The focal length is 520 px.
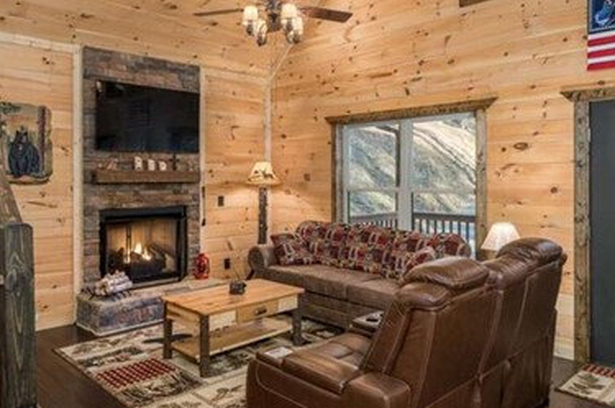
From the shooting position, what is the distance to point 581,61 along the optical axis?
4385mm

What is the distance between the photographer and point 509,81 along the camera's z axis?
4.83 m

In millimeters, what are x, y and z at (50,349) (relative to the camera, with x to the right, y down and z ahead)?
(-2226, 1255, 4357)

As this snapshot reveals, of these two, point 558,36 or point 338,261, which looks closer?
point 558,36

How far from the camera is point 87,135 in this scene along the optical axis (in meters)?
5.13

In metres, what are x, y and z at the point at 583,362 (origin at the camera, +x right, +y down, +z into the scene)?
(2.19, 1.27, 4.48)

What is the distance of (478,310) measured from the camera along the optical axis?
2.43 meters

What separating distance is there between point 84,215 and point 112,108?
115 cm

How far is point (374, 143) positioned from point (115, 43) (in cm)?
312

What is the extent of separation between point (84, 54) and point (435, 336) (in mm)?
4493

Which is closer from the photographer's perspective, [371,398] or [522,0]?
[371,398]

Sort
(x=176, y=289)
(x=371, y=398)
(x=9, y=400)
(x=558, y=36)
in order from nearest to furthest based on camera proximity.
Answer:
(x=371, y=398) → (x=9, y=400) → (x=558, y=36) → (x=176, y=289)

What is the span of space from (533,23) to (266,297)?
3290 millimetres

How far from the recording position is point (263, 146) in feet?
22.9

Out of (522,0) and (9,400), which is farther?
(522,0)

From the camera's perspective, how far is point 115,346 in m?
4.43

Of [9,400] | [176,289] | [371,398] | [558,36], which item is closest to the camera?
[371,398]

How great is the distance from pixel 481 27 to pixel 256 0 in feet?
7.80

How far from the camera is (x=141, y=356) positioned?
422 cm

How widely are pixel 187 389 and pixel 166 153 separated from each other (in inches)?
119

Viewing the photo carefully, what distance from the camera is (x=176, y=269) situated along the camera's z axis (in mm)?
6017

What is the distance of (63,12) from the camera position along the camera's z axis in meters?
4.62

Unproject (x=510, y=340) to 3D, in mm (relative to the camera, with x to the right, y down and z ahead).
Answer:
(1066, 717, 2917)
